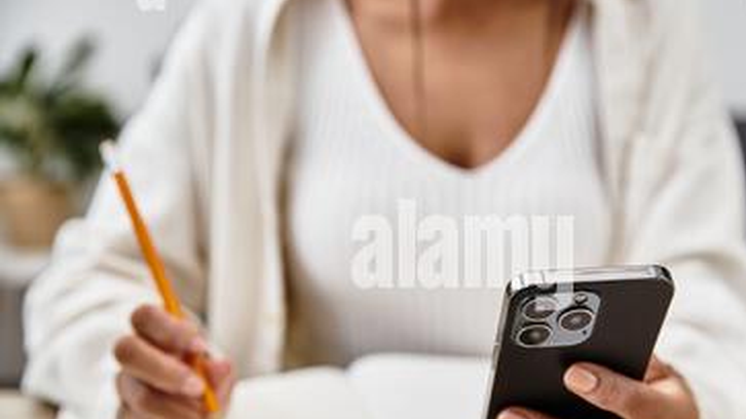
Query: what is distance between the yellow pencil located at (x=157, y=268) and the smartphone located at (x=572, y=337)
Give it in millimeters. Number only.
Result: 227
Query: Does the smartphone located at (x=572, y=337) sit beyond the 1000 mm mark from the camera? Yes or no?
Result: No
Query: From the spot at pixel (x=331, y=294), how far is the spot at pixel (x=225, y=50), in millimeters? Number only.
Result: 169
Query: I need to know if the spot at pixel (x=237, y=56) is closer than 700 mm to the camera. Yes or no?
Result: No
